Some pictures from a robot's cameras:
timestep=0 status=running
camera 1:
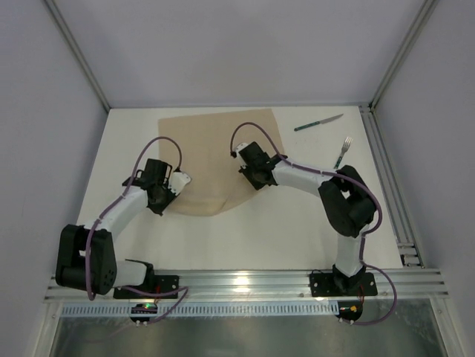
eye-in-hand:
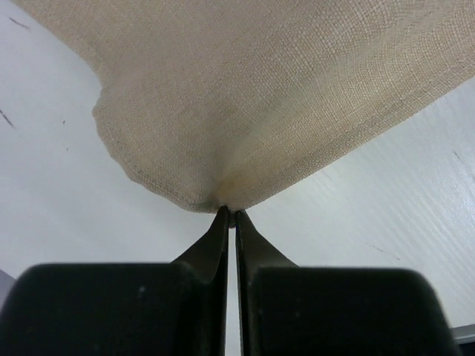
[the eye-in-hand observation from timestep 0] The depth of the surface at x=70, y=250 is 0.26 metres.
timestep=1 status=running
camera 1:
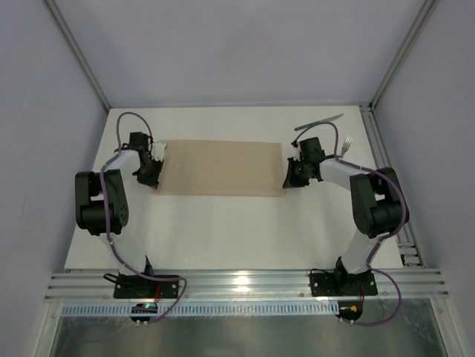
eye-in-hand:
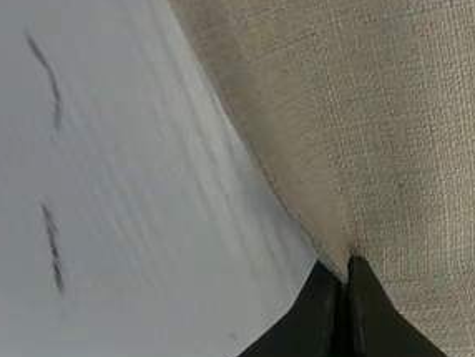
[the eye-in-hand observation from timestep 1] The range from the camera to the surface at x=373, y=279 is 0.13 metres.
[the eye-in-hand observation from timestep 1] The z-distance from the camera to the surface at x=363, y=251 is 0.14 metres.
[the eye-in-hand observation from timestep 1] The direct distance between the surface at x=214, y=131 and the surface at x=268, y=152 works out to 0.01 metres.
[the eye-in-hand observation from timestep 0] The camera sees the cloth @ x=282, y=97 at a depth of 0.14 metres.
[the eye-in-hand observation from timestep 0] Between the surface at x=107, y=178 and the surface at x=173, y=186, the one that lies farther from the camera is the surface at x=107, y=178.
